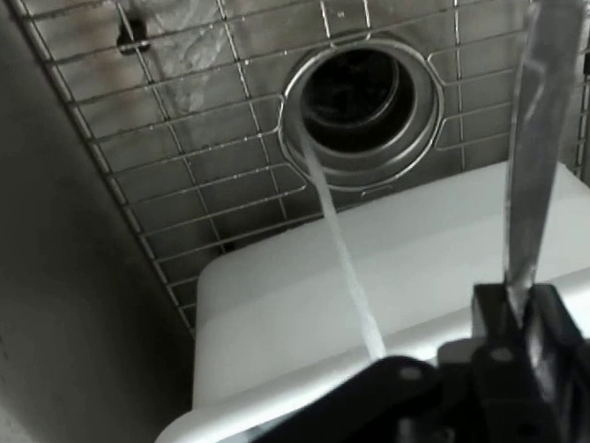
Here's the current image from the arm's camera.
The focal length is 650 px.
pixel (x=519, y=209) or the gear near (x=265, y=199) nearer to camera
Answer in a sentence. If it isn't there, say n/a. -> n/a
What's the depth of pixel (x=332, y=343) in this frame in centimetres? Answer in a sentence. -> I'd say 37.3 centimeters.
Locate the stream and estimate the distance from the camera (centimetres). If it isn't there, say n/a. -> (x=345, y=258), 43.2 centimeters
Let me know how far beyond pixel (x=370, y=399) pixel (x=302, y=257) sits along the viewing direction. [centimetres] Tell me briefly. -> Close to 35.4 centimeters.
